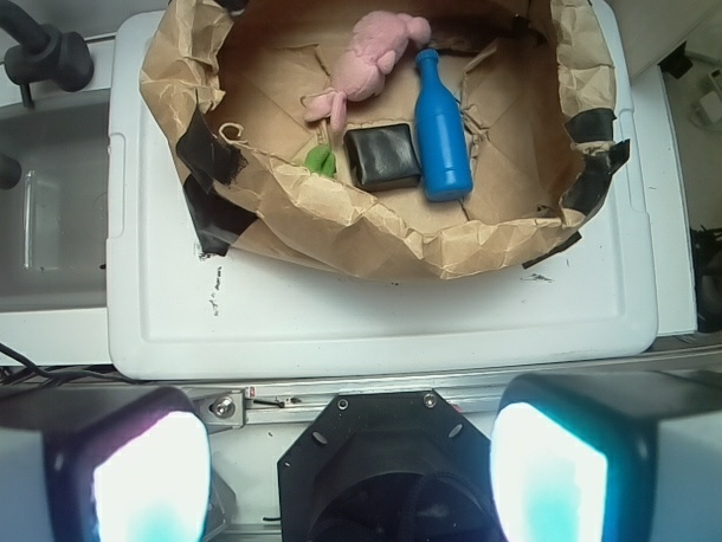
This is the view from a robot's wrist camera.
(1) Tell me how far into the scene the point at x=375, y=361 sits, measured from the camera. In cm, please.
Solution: 28.9 centimetres
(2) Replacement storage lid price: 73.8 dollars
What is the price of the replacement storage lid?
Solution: The replacement storage lid costs 73.8 dollars.
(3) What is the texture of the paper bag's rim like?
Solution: The rim of the paper bag is crumpled and wrinkled.
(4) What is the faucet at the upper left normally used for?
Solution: It is normally used to dispense water.
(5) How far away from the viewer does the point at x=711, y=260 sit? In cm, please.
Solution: 31.3 centimetres
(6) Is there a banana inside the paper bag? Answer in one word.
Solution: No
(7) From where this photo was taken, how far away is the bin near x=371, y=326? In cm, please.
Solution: 29.2 centimetres
